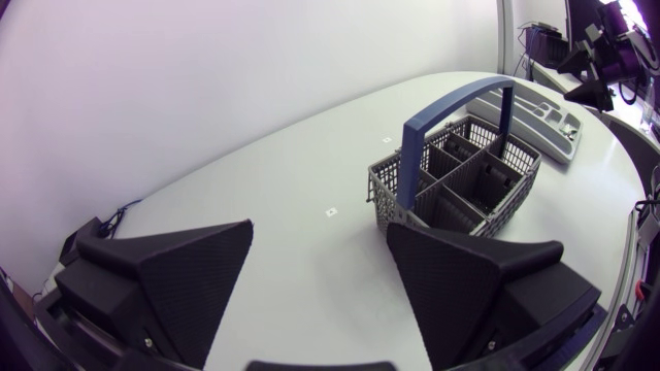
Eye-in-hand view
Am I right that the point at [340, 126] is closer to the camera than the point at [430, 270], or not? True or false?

False

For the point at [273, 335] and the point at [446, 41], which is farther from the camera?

point at [446, 41]

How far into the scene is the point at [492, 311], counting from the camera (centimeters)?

3.6

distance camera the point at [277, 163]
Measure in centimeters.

55.1

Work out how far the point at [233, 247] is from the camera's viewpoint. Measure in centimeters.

8.3

